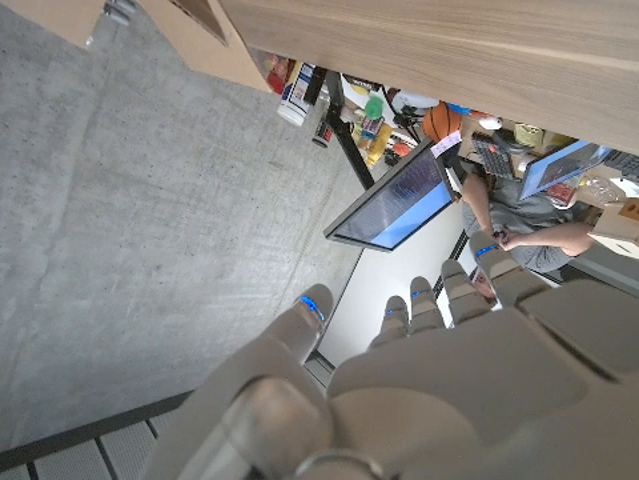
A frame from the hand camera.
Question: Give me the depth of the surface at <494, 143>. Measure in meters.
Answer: 0.892 meters

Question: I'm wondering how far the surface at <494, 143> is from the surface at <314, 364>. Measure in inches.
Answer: 84.3 inches

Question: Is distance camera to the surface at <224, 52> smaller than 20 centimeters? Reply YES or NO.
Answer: NO

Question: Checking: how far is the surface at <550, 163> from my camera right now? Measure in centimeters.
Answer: 52.9 centimeters

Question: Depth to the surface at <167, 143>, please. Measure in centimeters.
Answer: 115.1 centimeters

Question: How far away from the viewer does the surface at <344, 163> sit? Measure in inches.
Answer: 75.6 inches

